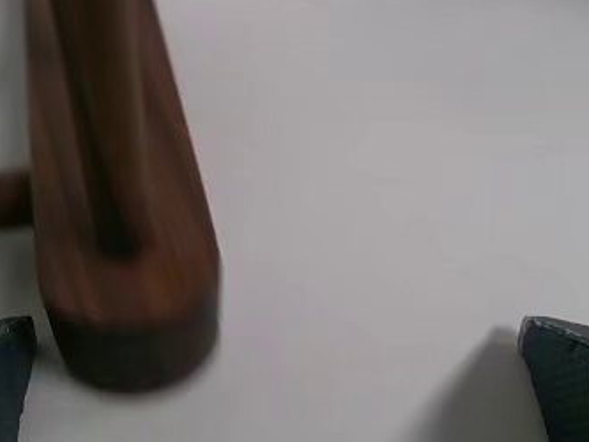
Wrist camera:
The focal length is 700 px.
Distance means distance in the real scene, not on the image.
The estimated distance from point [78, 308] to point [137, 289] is 0.3 in.
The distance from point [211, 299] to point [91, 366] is 0.8 in.
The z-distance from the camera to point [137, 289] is 3.5 in.
